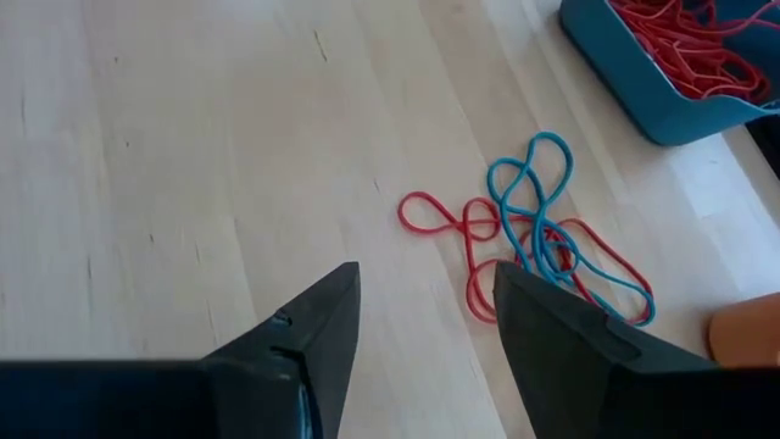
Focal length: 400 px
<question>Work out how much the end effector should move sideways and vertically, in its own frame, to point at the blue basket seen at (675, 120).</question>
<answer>right 17.1 centimetres, up 2.7 centimetres</answer>
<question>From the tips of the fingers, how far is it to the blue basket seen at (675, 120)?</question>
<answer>23.6 centimetres</answer>
